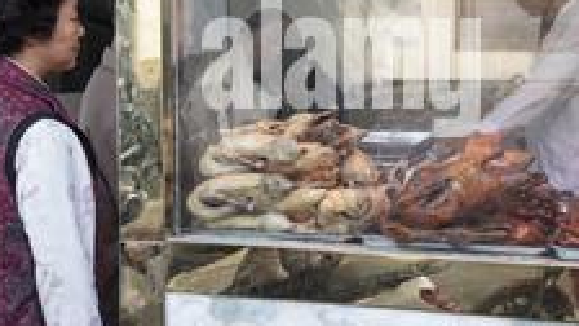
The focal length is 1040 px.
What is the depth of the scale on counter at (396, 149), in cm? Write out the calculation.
Edges: (359, 143), (433, 143)
Actual span ~ 20.0 cm
Apparent span = 433 - 359 = 74 px
Depth = focal length * actual span / apparent span = 1040 * 20.0 / 74 = 281.1 cm
